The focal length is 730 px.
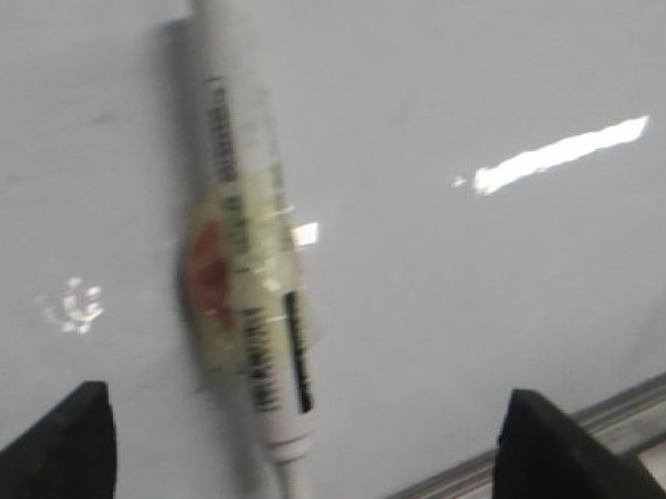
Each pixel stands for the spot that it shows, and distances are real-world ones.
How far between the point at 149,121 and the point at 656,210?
17.0 centimetres

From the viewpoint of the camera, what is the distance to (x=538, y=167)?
230 millimetres

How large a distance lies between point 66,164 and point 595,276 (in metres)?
0.166

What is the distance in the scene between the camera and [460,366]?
0.727ft

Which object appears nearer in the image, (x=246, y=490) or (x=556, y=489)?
(x=556, y=489)

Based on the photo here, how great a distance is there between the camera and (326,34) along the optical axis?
7.88 inches

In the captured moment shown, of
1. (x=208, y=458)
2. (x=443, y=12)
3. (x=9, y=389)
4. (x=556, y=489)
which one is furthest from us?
(x=443, y=12)

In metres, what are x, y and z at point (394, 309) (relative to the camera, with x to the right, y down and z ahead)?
(0.018, 0.017, 0.212)

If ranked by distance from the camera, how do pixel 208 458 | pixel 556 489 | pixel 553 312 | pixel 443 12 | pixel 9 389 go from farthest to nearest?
pixel 553 312, pixel 443 12, pixel 208 458, pixel 9 389, pixel 556 489

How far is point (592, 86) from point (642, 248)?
0.057 metres

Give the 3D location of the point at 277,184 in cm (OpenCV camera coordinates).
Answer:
(-1.4, -1.6, 17.8)

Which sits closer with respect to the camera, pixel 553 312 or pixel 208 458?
pixel 208 458

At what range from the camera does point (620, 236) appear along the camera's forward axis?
0.244m

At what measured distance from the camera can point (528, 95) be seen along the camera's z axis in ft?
0.747

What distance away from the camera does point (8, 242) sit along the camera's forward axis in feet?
0.560

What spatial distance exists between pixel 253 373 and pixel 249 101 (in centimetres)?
6.5

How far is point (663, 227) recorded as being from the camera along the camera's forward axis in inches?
9.91

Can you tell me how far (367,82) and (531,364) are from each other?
0.332 ft

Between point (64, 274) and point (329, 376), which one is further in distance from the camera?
point (329, 376)

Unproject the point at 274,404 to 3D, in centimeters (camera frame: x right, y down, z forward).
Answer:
(-1.4, 3.7, 17.6)

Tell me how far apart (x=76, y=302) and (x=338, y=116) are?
8.5 centimetres

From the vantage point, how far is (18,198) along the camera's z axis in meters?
0.171

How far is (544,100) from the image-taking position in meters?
0.230
